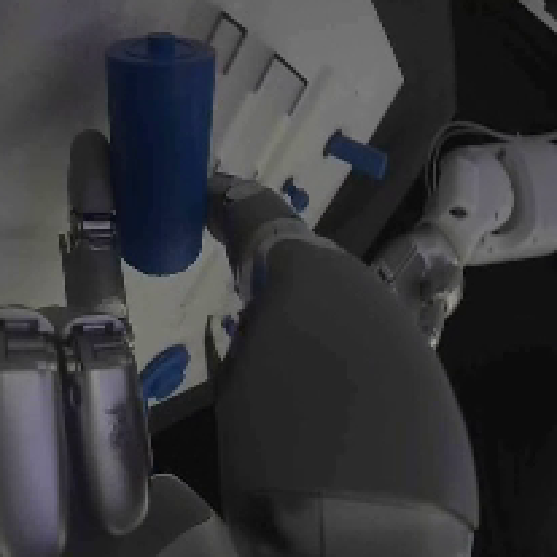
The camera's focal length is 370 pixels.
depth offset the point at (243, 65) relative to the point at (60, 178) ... 27 mm
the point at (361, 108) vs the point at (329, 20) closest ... the point at (329, 20)
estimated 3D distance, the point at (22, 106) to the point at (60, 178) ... 35 mm
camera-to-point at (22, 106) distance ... 96 mm
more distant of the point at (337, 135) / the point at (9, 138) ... the point at (337, 135)
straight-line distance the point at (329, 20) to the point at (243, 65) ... 85 mm
